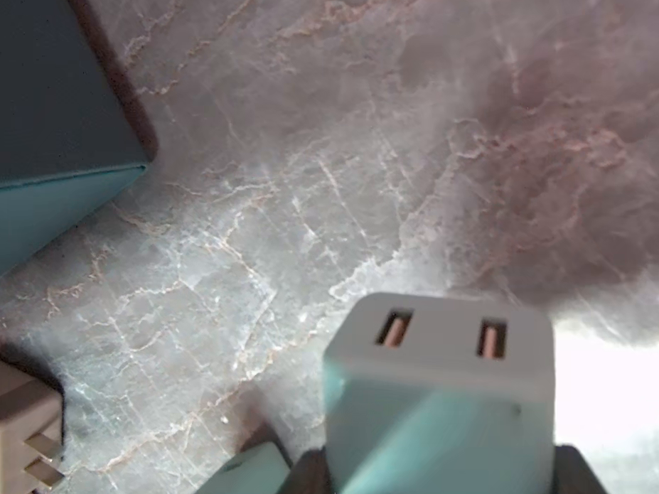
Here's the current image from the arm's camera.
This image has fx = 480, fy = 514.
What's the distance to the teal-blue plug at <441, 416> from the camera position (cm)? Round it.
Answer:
8 cm
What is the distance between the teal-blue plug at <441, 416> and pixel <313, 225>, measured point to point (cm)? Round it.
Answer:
9 cm
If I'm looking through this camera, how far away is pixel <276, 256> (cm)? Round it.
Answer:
17 cm
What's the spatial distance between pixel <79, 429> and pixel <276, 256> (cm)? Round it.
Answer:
13 cm
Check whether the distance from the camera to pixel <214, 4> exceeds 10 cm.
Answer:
yes
